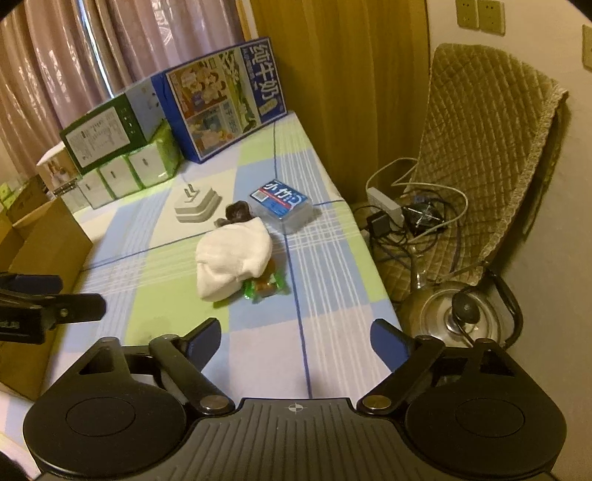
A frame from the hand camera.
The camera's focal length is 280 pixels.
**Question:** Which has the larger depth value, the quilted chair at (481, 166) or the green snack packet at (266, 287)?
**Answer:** The quilted chair

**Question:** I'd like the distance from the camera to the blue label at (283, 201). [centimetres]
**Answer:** 36.2 centimetres

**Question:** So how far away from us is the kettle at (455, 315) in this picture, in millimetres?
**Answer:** 357 millimetres

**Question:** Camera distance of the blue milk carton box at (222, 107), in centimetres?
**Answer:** 53.3 centimetres

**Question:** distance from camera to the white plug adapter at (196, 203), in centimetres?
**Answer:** 40.9 centimetres

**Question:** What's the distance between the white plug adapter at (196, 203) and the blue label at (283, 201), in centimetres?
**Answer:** 14.7 centimetres

